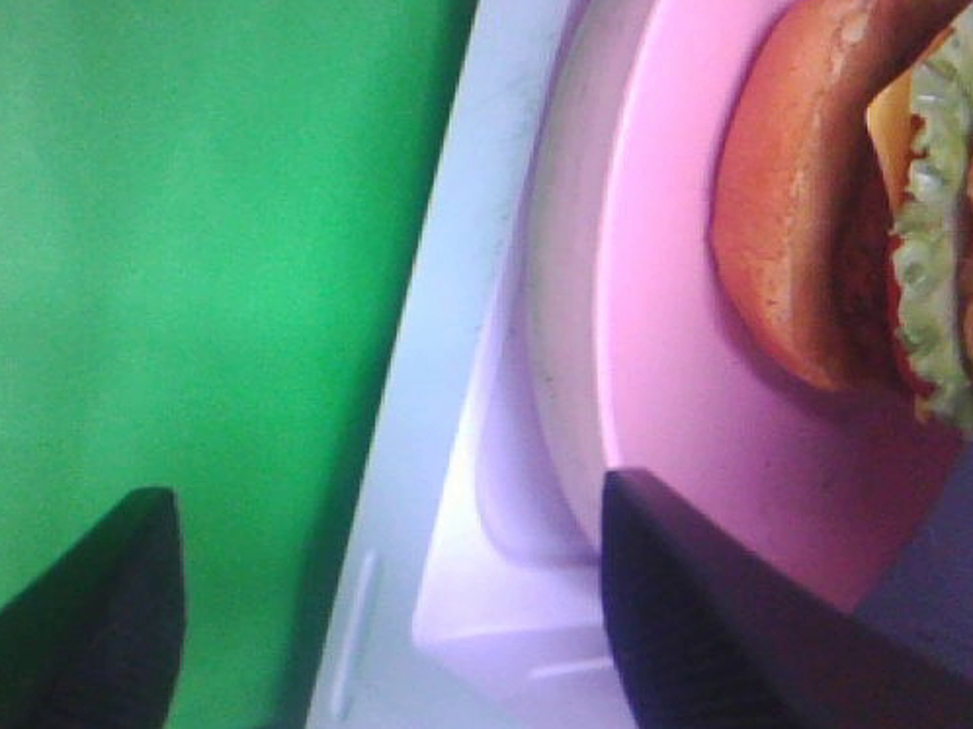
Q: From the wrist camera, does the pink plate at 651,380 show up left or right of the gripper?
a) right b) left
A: a)
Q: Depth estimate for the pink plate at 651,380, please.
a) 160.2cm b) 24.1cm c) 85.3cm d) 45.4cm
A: b)
